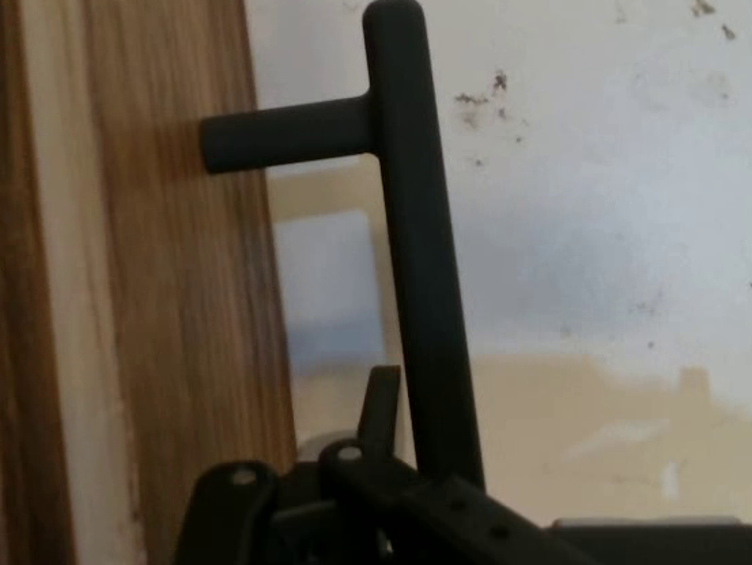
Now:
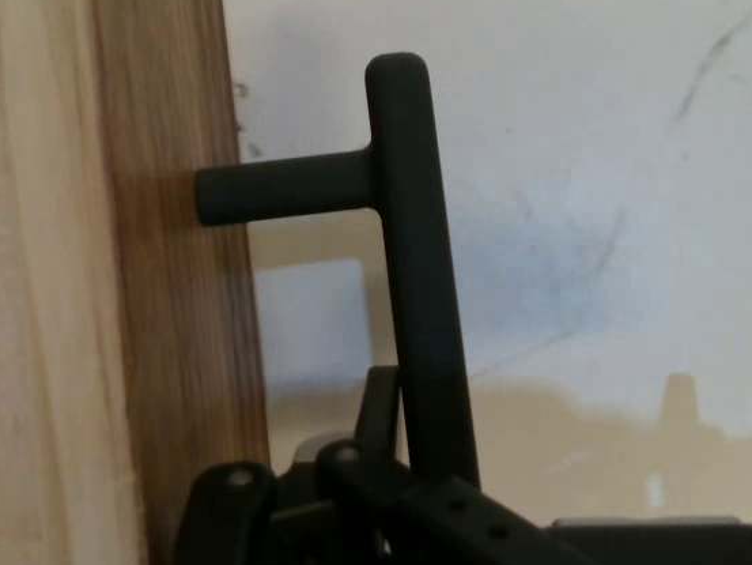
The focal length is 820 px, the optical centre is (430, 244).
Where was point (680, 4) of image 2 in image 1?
out of view
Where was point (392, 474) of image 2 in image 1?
on the gripper
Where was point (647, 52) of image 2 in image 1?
out of view
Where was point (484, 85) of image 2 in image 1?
out of view
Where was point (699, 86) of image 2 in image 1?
out of view
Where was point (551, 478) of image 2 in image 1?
out of view
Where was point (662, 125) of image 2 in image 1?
out of view
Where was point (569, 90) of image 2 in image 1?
out of view
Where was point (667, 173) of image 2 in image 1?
out of view
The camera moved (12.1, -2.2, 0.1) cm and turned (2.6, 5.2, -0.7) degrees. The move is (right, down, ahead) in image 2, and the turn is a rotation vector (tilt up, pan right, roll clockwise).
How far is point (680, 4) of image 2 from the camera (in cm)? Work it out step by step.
Same point in image 1: out of view, so can't triangulate
Depth by eye ≈ 25.8 cm
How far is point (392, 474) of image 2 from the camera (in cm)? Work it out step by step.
Same point in image 1: it moves with the camera, so can't triangulate
Depth by eye ≈ 12.4 cm
